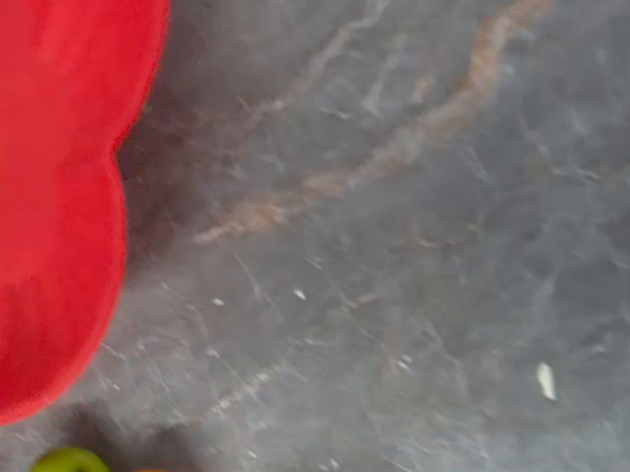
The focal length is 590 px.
**How far does the camera sit from the spot at pixel x=523, y=118?**
Looks like 190 mm.

**Are the camera and the spot at pixel x=294, y=124 separated by more than 300 mm? Answer yes or no.**
No

**Would you say the spot at pixel x=372, y=11 sits under 100 mm away from the camera? Answer yes or no.**
No

**How much distance separates the camera from the spot at pixel x=231, y=293?**
The spot at pixel x=231, y=293 sits about 196 mm away.

**Q: distance between the spot at pixel x=238, y=210 and the spot at pixel x=274, y=48?**
Best guess: 50 mm.

**Judging from the image, how far is the spot at pixel x=372, y=11 from the spot at pixel x=231, y=293?**
Roughly 92 mm in a straight line.

